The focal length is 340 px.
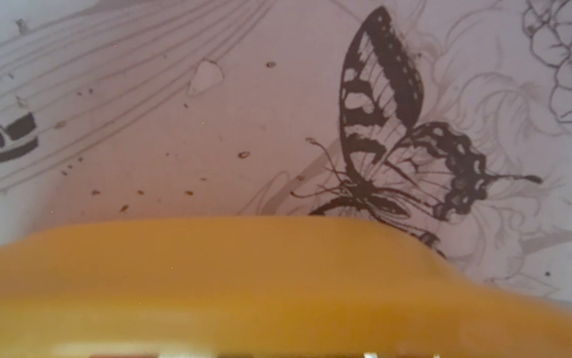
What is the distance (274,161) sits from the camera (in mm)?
97

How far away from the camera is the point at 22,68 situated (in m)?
0.09

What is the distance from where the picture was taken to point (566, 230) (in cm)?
9.9

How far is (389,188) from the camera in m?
0.10

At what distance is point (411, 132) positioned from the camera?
9.5 centimetres

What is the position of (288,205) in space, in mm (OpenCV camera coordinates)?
(1, 7, 99)

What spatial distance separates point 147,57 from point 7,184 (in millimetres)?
55

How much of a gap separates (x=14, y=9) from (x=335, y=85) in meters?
0.09

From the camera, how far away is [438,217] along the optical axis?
9.9cm

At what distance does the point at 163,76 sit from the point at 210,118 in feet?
0.06

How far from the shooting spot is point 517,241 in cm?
10.0

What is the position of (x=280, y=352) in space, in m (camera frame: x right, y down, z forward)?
(-0.001, 0.039, 0.087)

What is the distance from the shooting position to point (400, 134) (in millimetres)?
95

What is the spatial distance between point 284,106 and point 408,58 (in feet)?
0.12

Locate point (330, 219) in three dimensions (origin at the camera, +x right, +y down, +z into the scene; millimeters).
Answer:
(13, 10, 100)

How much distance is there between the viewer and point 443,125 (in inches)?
3.72

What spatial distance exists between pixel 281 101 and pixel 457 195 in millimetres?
57
